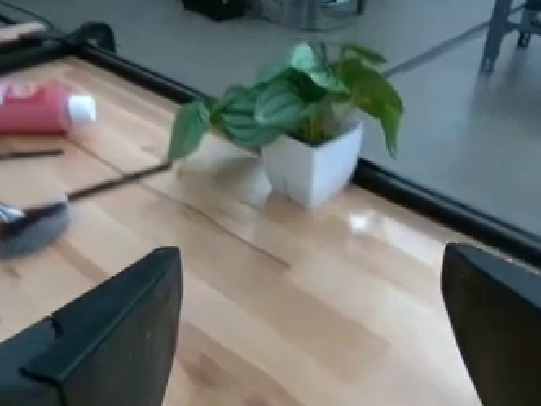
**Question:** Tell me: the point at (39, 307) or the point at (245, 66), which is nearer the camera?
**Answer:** the point at (39, 307)

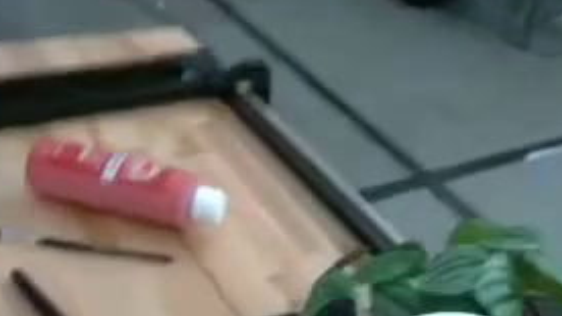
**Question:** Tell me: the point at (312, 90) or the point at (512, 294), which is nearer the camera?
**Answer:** the point at (512, 294)

